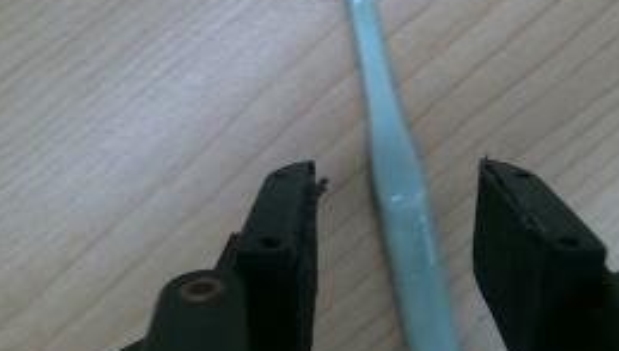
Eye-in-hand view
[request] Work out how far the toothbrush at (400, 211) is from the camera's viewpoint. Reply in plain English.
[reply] Estimated at 12.9 cm.
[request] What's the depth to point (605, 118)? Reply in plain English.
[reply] It's 12.8 cm away.
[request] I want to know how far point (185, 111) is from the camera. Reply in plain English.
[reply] The camera is 13.1 cm from point (185, 111).
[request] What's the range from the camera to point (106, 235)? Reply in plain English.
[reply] About 13.6 cm from the camera.
